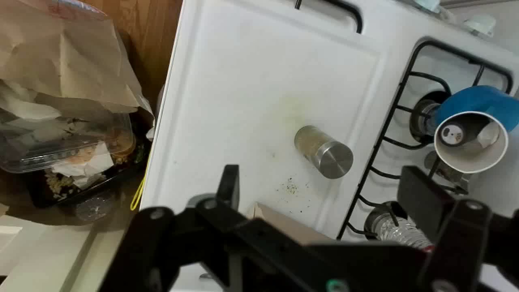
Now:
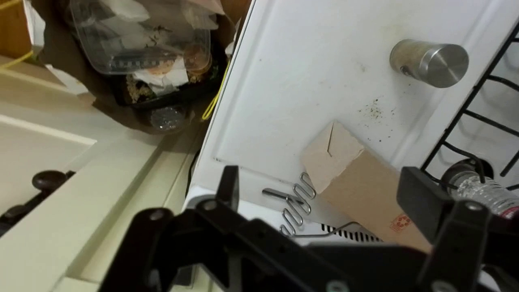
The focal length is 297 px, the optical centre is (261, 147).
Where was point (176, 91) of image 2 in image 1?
[102, 178]
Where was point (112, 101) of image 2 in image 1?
[27, 200]
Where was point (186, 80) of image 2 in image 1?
[111, 164]
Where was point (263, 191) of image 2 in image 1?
[200, 277]
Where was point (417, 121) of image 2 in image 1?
[330, 189]
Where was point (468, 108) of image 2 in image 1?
[373, 164]
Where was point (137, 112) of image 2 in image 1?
[61, 208]
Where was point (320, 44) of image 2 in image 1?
[229, 141]
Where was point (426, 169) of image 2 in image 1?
[350, 220]
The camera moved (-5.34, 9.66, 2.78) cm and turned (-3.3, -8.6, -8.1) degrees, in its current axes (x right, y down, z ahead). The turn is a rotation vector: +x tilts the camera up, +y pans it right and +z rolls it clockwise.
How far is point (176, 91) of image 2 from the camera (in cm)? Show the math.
Match in image 1: (102, 178)
Lens distortion: small
With the camera's turn undone = (102, 178) rotated by (3.3, 8.6, 8.1) degrees = (154, 141)
Parallax in y = 141 - 91 = 50 px
Pixels from centre = 141 - 147 = -6 px
Depth = (focal length × move down - pixels from centre × move ahead) / parallax = (297 × 9.66 - (-6) × 2.78) / 50 = (2869.02 - (-16.68)) / 50 = 2885.7 / 50 = 57.7 cm
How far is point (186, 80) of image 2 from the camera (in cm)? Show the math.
Match in image 1: (111, 164)
Lens distortion: small
With the camera's turn undone = (111, 164) rotated by (3.3, 8.6, 8.1) degrees = (164, 129)
Parallax in y = 129 - 80 = 49 px
Pixels from centre = 129 - 147 = -18 px
Depth = (focal length × move down - pixels from centre × move ahead) / parallax = (297 × 9.66 - (-18) × 2.78) / 49 = (2869.02 - (-50.04)) / 49 = 2919.06 / 49 = 59.6 cm
